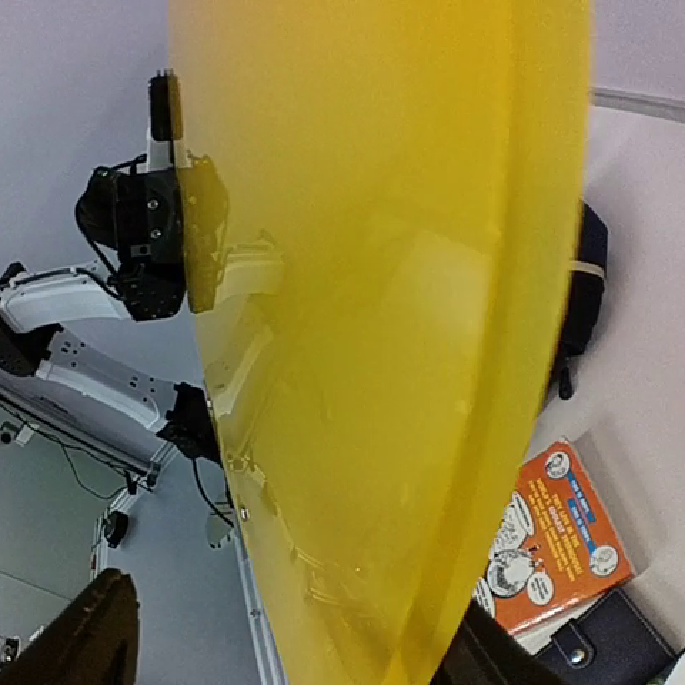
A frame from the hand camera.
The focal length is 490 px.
1. How far must I translate sideways so my jaws align with the orange book at pixel x=558, y=552?
Right 8.3 in.
2. By how much should the gripper move forward to bring its tips level with the orange book at pixel x=558, y=552?
Roughly 5.6 in.
